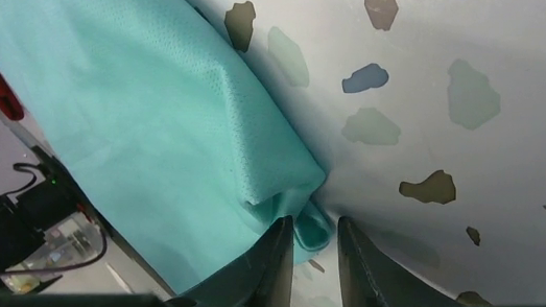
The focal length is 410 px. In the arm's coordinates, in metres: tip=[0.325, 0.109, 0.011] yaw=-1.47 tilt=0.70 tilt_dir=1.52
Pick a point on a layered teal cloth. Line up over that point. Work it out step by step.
Layered teal cloth: pixel (163, 125)
Spot straight below the gripper: (324, 217)
Gap right in the picture ≈ -0.076 m
Gap up in the picture ≈ 0.014 m
Picture right, in the arm's axes = (cos(yaw), sin(yaw)) = (cos(-1.47), sin(-1.47)) = (0.101, -0.995)
Picture up, in the arm's axes = (-sin(yaw), cos(yaw)) = (0.995, 0.101)
Move = gap right × picture right + gap up × picture up = -0.076 × (0.101, -0.995) + 0.014 × (0.995, 0.101) = (0.006, 0.077) m
Target = tip + move = (0.325, 0.109) + (0.006, 0.077) = (0.331, 0.186) m
Distance to move = √(0.006² + 0.077²) = 0.077 m
Lined up before the move (within 0.02 m)? 0.077 ≥ 0.02, so no
